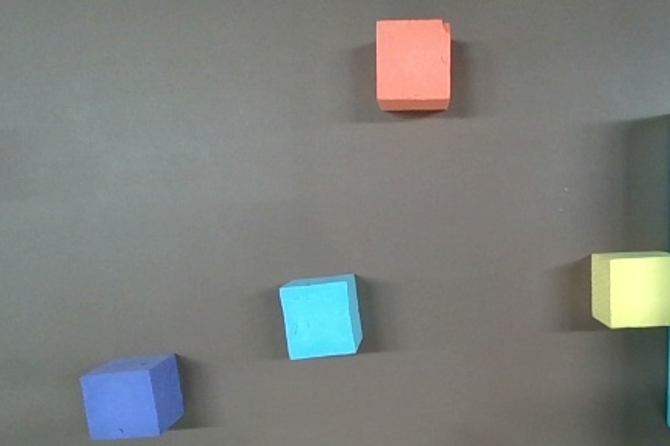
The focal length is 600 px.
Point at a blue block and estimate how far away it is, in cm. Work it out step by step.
Position in the image: (134, 402)
Edges: (126, 359), (139, 436)
Size in pixels = sqrt((139 - 126)^2 + (436 - 359)^2) = 78 px
Real size: about 7.0 cm
Distance from the camera = focal length * real size / size in pixels = 600 * 7.0 / 78 = 53.8 cm
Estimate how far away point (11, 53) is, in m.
0.527
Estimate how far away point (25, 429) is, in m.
0.578
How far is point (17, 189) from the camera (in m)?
0.544
